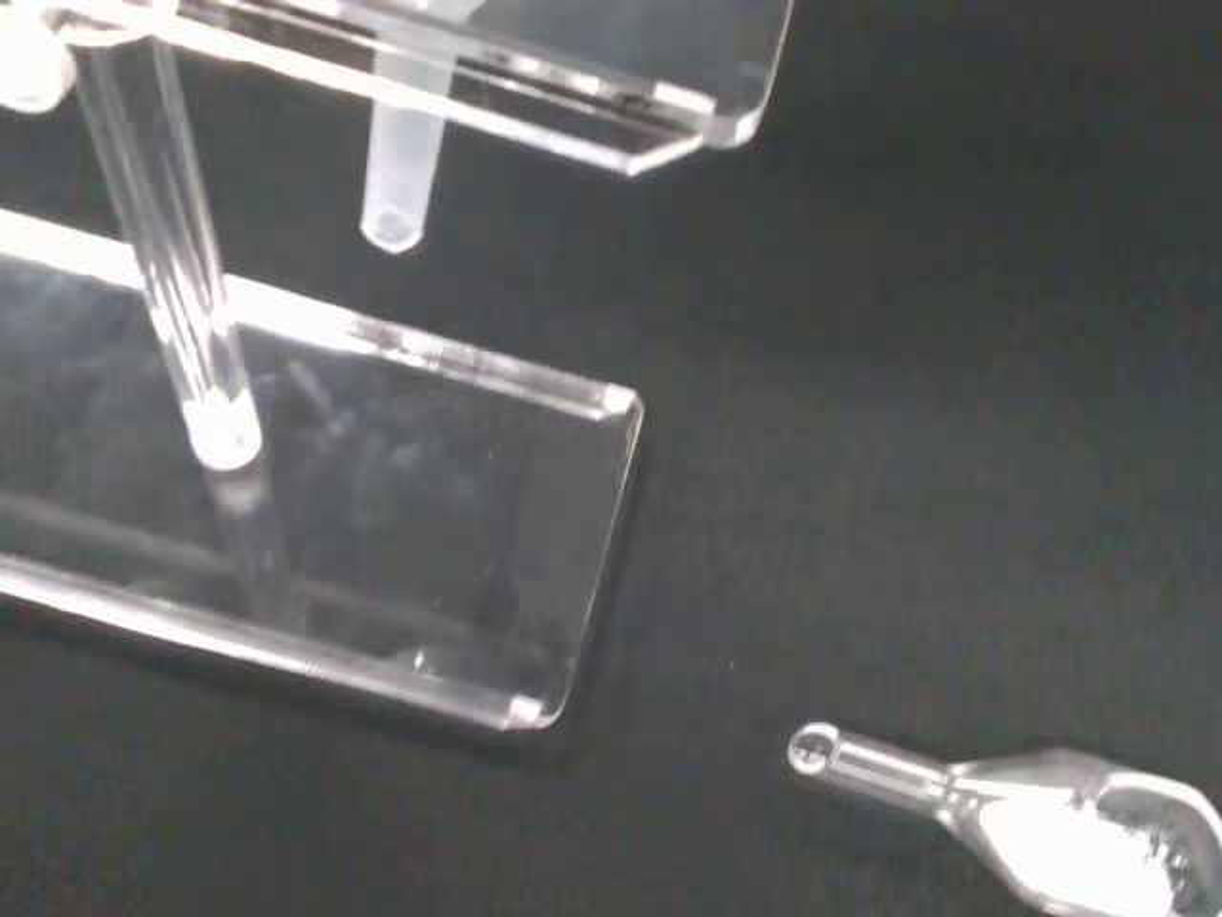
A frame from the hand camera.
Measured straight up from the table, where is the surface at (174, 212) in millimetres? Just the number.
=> 94
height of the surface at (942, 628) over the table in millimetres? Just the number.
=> 0
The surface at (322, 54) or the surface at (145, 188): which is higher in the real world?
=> surface at (322, 54)
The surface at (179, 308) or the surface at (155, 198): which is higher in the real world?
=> surface at (155, 198)
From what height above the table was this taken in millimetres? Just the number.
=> 276
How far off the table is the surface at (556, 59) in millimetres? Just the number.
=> 178
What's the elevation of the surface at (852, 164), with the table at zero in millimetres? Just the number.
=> 0
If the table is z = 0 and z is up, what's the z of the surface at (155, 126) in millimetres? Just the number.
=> 115
